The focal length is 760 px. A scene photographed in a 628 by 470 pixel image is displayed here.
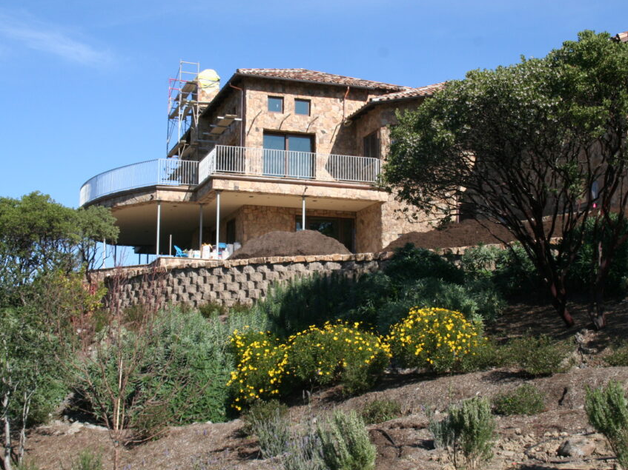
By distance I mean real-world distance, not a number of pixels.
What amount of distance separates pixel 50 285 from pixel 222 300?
7.52m

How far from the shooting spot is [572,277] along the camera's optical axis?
14000mm

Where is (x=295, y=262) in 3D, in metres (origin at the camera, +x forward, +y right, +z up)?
(17.58, -0.43, -0.64)

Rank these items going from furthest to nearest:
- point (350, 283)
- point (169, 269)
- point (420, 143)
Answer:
1. point (169, 269)
2. point (350, 283)
3. point (420, 143)

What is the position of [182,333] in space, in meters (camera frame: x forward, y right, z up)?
(13.65, -2.35, -1.77)

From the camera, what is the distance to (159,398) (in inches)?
496

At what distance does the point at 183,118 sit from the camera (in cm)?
3112

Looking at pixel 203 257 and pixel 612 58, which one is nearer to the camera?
pixel 612 58

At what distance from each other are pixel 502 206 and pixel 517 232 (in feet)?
1.75

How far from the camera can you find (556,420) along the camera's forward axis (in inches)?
322

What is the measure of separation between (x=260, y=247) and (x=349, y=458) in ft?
41.1

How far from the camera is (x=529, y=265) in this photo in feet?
47.5

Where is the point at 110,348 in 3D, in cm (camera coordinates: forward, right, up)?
(1127, -300, -169)

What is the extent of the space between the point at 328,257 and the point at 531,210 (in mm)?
5581

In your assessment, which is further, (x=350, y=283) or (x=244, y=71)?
(x=244, y=71)

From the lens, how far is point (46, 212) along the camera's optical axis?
69.1ft

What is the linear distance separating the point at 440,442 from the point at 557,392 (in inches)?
101

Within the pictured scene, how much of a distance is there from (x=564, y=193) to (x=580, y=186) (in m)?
0.27

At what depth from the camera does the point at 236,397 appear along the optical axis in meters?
12.7

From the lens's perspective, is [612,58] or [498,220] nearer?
[612,58]

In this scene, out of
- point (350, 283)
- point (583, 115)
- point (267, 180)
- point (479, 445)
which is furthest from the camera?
point (267, 180)

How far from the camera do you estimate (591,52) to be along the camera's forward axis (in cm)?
1127

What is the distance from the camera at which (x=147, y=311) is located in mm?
9439
